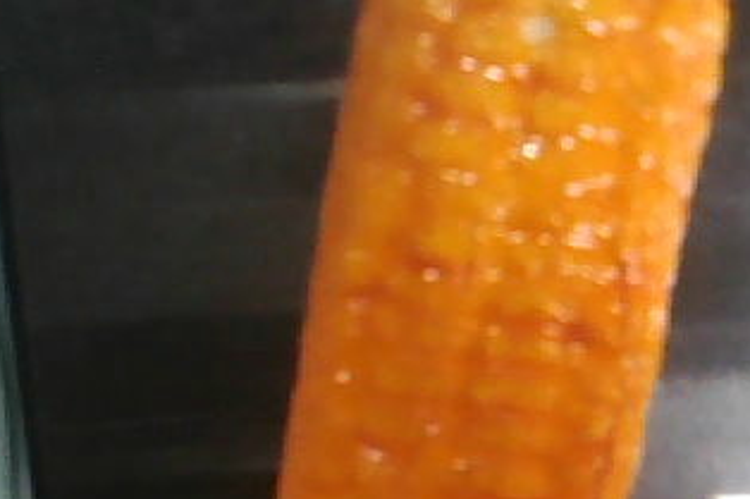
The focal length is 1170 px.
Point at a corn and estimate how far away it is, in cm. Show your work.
Pixel: (545, 17)
Edges: (294, 398), (635, 458)
Apparent span = sqrt((635 - 294)^2 + (458 - 398)^2) = 346 px
Real span ≈ 3.3 cm
Depth = focal length * real span / apparent span = 1170 * 3.3 / 346 = 11.2 cm
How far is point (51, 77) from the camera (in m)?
0.141
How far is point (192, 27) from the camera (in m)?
0.139
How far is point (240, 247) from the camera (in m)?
0.144
